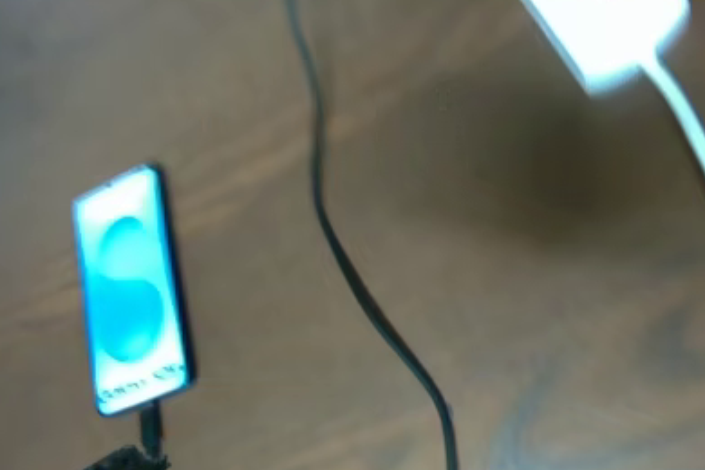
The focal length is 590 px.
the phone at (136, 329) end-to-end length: 16 centimeters
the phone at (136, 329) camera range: 37 centimeters
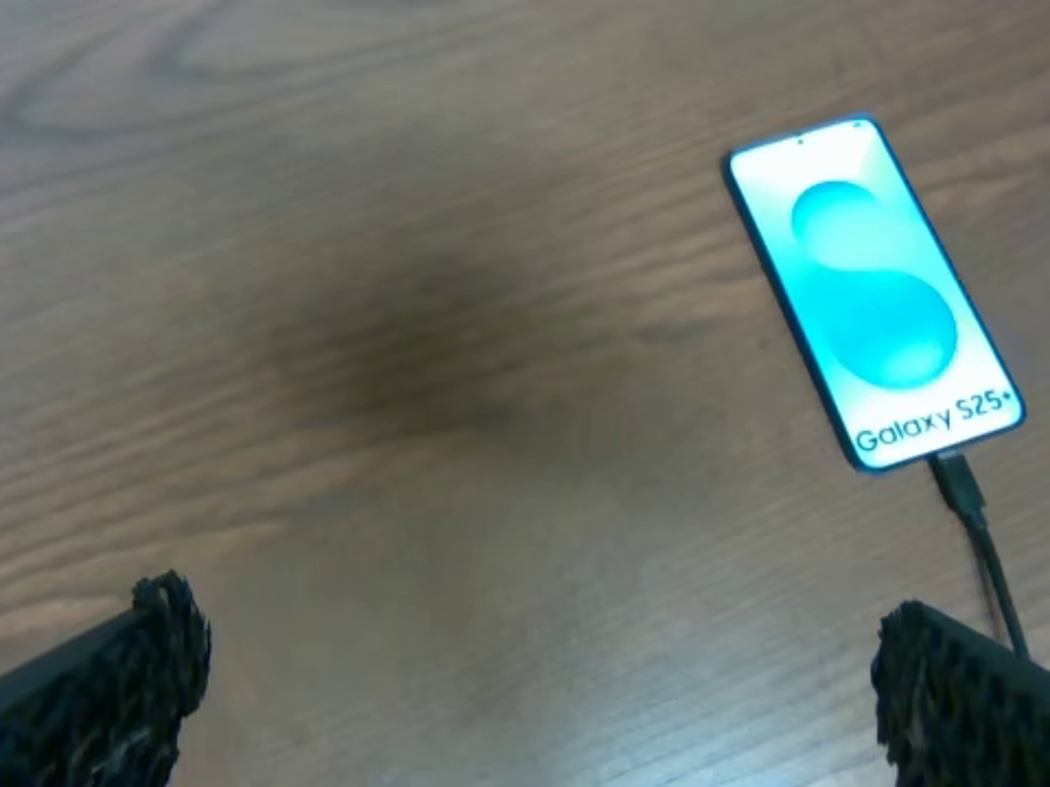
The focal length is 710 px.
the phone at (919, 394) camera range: 29 centimeters
